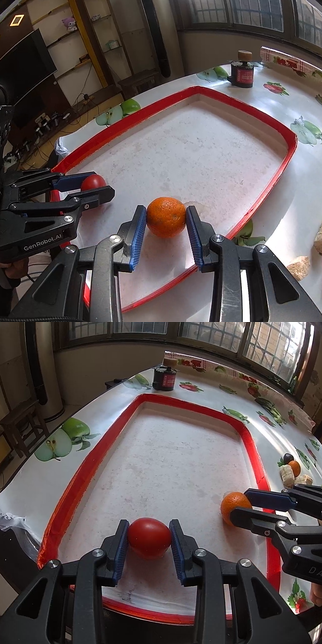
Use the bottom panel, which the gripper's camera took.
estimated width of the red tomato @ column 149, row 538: 3.2 centimetres
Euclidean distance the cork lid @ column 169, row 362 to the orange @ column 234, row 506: 35.4 centimetres
